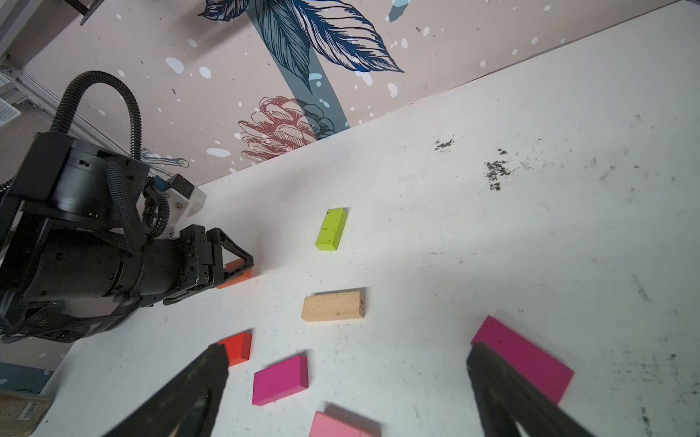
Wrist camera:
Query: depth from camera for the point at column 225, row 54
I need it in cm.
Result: I'd say 49.0cm.
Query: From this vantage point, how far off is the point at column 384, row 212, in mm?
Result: Roughly 348mm from the viewpoint.
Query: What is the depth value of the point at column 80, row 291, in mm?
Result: The point at column 80, row 291 sits about 201mm away.
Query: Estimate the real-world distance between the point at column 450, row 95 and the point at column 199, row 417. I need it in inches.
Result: It comes to 19.8in.
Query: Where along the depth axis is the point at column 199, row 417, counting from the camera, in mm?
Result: I'd say 81mm.
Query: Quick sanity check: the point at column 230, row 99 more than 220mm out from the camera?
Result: yep
